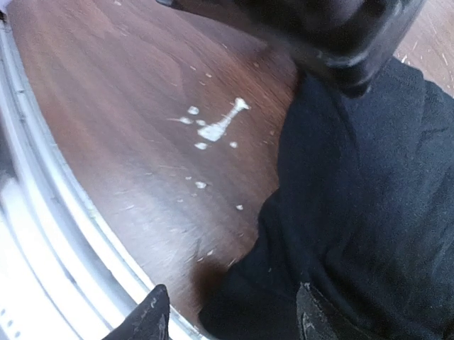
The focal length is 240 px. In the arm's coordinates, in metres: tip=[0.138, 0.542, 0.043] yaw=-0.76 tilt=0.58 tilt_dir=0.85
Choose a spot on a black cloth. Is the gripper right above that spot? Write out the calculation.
Black cloth: pixel (355, 213)
Where the gripper would land: (235, 279)
Error right in the image ~ 0.069 m
Error up in the image ~ 0.034 m
Image right, in the arm's axes = (cos(yaw), sin(yaw)) = (cos(-0.76), sin(-0.76)) = (0.725, -0.689)
Image up, in the arm's axes = (-sin(yaw), cos(yaw)) = (0.689, 0.725)
Move = error right * image right + error up * image up = 0.069 * (0.725, -0.689) + 0.034 * (0.689, 0.725) = (0.073, -0.023) m
Target = tip + move = (0.138, 0.542) + (0.073, -0.023) = (0.211, 0.519) m
Distance to move = sqrt(0.073**2 + (-0.023)**2) = 0.077 m
Lined up (within 0.02 m)? 0.077 >= 0.02, so no
